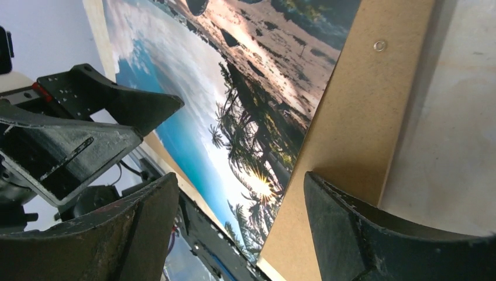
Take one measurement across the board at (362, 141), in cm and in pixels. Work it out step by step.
Actual span ~ 4.2 cm
Edge pixels: (312, 122), (393, 153)
Apparent span = sqrt((393 - 312)**2 + (153 - 122)**2) = 87 px
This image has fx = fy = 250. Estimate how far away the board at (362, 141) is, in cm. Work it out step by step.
Depth = focal length * actual span / apparent span = 250 * 4.2 / 87 = 12.1 cm
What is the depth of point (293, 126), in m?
0.15
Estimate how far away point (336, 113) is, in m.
0.12
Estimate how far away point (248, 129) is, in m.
0.19
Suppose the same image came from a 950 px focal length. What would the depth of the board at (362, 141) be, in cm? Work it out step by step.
Depth = focal length * actual span / apparent span = 950 * 4.2 / 87 = 45.9 cm
